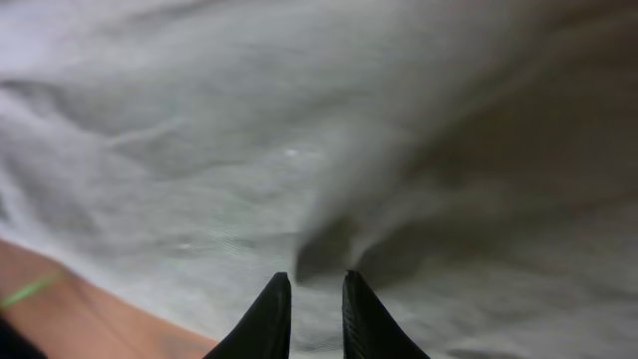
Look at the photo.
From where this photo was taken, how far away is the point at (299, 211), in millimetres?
Estimated at 126 millimetres.

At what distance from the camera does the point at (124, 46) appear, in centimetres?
13.7 centimetres from the camera.

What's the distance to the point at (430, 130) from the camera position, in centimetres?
The depth is 10.0 centimetres.

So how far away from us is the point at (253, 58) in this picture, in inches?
Somewhere near 4.6 inches.

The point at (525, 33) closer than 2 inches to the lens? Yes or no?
no

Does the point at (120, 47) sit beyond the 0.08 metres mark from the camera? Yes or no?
yes

